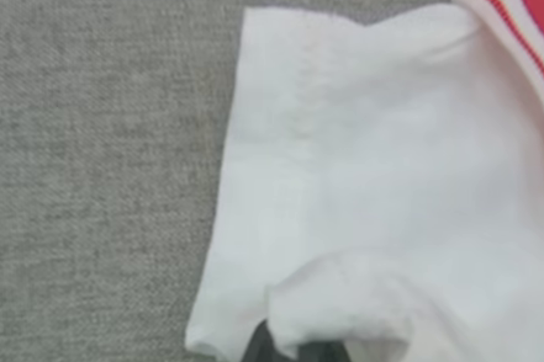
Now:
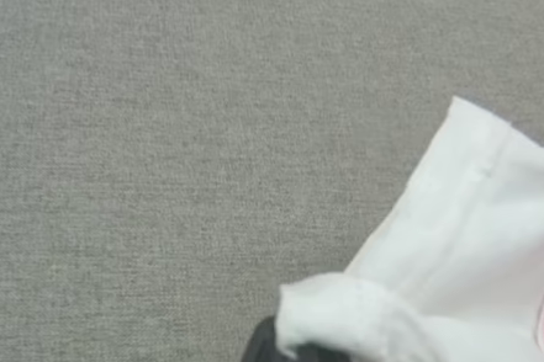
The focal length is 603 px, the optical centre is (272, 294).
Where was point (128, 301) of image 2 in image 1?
[104, 49]
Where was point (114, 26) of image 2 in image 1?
out of view
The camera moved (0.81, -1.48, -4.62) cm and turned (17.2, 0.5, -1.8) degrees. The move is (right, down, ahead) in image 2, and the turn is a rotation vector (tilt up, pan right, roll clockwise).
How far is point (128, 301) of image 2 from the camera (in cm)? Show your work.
Match in image 1: (104, 49)
Lens distortion: small
Without the rotation = (104, 49) rotated by (-17.2, -0.5, 1.8) degrees = (115, 237)
Shift in y = 237 - 301 = -64 px
Pixels from centre = 237 - 294 = -57 px
Depth = (focal length * move down - pixels from centre * move ahead) / shift = (603 * (-1.48) - (-57) * (-4.62)) / (-64) = (-892.44 - 263.34) / (-64) = -1155.78 / (-64) = 18.1 cm
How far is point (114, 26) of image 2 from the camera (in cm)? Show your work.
Match in image 1: out of view, so can't triangulate
Depth: about 23.6 cm
